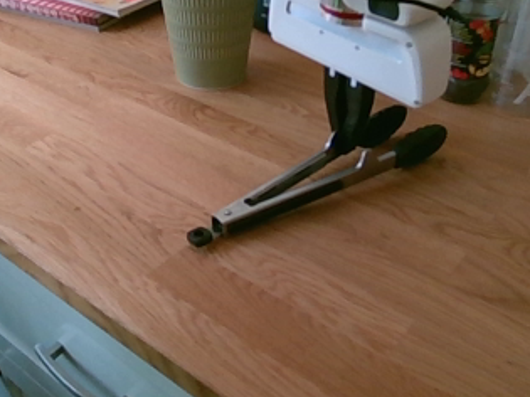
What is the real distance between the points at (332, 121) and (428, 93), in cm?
13.8
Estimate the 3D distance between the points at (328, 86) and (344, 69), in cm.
4.1
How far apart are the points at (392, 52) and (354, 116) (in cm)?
9.7
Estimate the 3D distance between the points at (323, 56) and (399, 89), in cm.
9.2
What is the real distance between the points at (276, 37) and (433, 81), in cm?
18.7
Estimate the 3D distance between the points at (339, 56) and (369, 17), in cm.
6.9
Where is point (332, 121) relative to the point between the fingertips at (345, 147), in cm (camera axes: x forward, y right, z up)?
-1.5, -1.6, 2.6
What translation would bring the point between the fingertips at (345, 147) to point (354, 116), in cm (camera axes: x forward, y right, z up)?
-4.4, 0.1, 3.0
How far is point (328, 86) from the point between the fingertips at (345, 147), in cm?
7.2
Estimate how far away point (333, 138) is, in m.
0.69
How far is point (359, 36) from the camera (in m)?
0.60
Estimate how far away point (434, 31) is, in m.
0.55
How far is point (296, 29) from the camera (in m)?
0.66
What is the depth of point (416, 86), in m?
0.56
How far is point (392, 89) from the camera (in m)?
0.59
